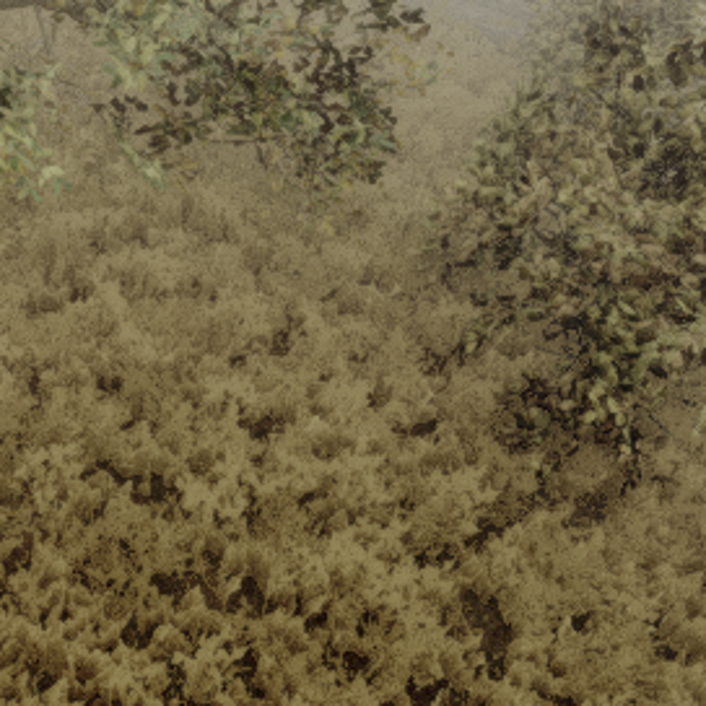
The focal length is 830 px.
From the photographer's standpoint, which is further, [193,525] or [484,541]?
[484,541]

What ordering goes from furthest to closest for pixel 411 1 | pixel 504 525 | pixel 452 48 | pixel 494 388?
pixel 411 1
pixel 452 48
pixel 494 388
pixel 504 525

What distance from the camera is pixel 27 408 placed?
6.30 m

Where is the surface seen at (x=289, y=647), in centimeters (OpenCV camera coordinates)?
(-48, 213, 588)

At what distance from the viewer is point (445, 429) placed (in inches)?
319

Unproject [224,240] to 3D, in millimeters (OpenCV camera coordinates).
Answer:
(-1470, -1234, 9146)

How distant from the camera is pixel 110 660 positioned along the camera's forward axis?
5.04 meters

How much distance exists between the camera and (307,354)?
822 centimetres

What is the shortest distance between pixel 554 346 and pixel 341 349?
8.19 ft

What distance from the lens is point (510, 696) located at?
607 centimetres

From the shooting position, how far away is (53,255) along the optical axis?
798 cm

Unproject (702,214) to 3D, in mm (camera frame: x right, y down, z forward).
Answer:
(2601, -1038, 6766)

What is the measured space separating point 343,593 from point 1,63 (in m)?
8.27

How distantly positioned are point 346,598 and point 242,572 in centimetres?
92

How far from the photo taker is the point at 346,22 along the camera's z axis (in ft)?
48.0

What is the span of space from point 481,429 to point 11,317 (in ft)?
14.9

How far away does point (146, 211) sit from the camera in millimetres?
9310

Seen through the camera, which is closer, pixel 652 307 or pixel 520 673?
pixel 520 673

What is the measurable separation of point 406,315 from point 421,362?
1.67ft

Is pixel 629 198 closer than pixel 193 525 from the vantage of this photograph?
No

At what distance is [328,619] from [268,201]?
588 cm

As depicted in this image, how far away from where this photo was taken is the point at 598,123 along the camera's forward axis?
7263 mm

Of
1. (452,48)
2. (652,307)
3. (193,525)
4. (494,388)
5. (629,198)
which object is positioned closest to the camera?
(193,525)
